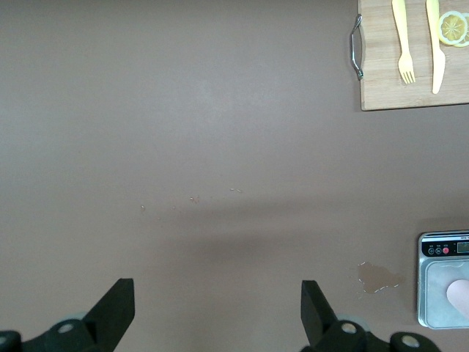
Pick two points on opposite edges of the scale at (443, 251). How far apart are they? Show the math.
True size ≈ 19.8 cm
Opposite edges: (443, 232), (443, 328)
Size in pixels = 328 - 232 = 96 px
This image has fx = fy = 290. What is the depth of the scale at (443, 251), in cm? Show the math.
Distance from the camera = focal length * true size / size in pixels = 290 * 19.8 / 96 = 59.8 cm
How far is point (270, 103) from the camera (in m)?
0.56
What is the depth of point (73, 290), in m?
0.61
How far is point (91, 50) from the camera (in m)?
0.55
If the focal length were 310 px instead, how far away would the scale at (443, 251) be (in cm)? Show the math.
Distance from the camera = focal length * true size / size in pixels = 310 * 19.8 / 96 = 63.9 cm
